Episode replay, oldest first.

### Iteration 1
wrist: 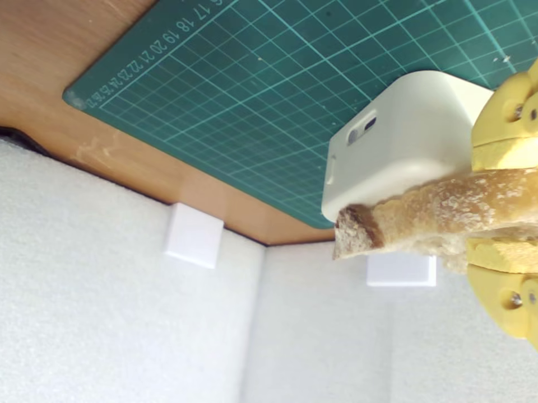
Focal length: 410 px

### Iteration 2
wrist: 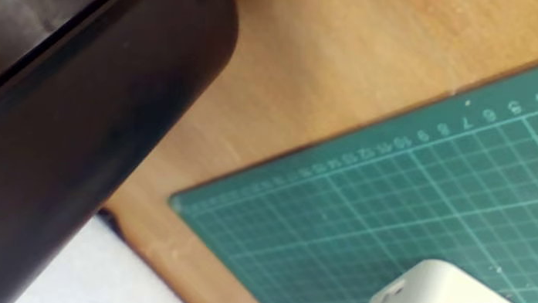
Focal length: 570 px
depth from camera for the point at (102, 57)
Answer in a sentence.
From where the picture was taken, the point at (102, 57) is about 9.5 inches away.
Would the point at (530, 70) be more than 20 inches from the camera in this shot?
No
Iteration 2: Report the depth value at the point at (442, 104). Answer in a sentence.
The point at (442, 104) has a depth from the camera of 13.1 inches.
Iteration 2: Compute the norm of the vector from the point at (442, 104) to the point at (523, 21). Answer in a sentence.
The 3D distance between the point at (442, 104) and the point at (523, 21) comes to 2.5 inches.
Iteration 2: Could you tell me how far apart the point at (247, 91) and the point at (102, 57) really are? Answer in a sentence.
The actual distance between the point at (247, 91) and the point at (102, 57) is close to 6.7 inches.
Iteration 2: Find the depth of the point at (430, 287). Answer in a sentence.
Measured from the camera, the point at (430, 287) is 15.8 inches away.
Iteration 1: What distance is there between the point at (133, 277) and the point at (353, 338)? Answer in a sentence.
Between the point at (133, 277) and the point at (353, 338), the distance is 10.0 inches.
